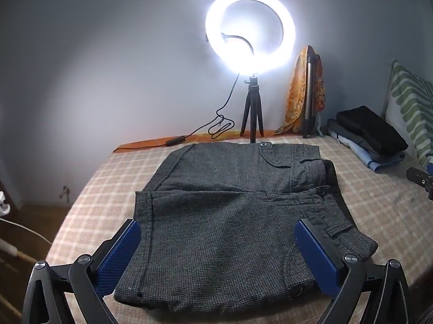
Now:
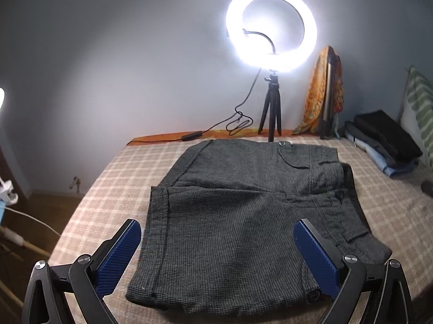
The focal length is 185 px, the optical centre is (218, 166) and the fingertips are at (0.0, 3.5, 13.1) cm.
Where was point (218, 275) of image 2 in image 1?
[200, 274]
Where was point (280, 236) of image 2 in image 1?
[261, 235]
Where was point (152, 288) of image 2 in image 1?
[138, 288]
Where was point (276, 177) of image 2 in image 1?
[257, 177]
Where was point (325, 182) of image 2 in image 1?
[306, 180]
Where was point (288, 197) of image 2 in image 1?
[269, 196]
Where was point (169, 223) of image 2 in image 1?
[153, 226]
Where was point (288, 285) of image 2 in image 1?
[270, 282]
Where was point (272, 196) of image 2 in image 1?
[253, 196]
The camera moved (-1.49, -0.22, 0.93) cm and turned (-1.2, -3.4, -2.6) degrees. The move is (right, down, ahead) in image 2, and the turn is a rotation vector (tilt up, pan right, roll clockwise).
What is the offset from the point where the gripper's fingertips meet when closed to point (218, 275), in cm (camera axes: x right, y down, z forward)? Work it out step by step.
Same point in image 1: (200, 274)
Lens distortion: too large to triangulate
Estimated depth: about 18.5 cm
Right of the camera: about 0.0 cm
Down from the camera: about 12.6 cm
From the fingertips = (right, down, depth) - fingertips = (0.0, 12.6, 18.5) - (0.0, 3.5, 13.1) = (0.0, 9.1, 5.4) cm
Between the fingers? no
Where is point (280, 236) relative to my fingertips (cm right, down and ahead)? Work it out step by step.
Same point in image 1: (261, 235)
Lens distortion: too large to triangulate
Estimated depth: about 23.4 cm
Right of the camera: about 8.7 cm
Down from the camera: about 9.9 cm
From the fingertips = (right, down, depth) - fingertips = (8.7, 9.9, 23.4) - (0.0, 3.5, 13.1) = (8.7, 6.4, 10.3) cm
Between the fingers? no
